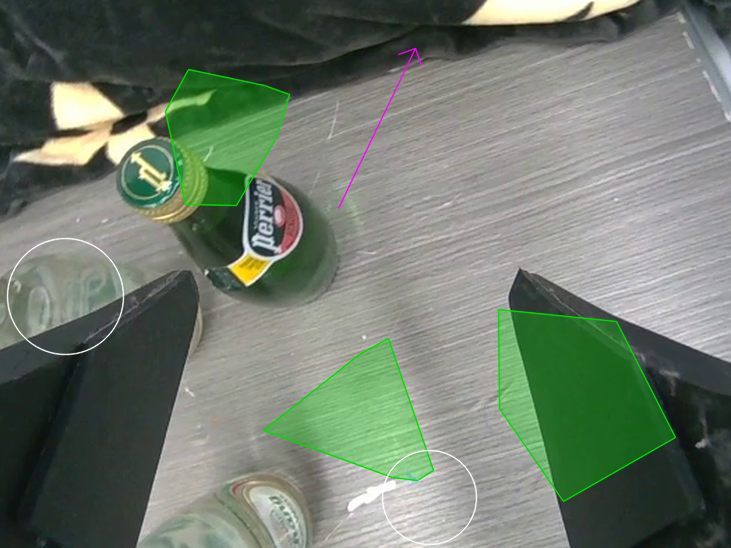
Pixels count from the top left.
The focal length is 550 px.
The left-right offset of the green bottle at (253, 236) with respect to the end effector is 4.3cm to the left.
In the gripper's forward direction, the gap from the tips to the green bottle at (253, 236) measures 6.1cm.
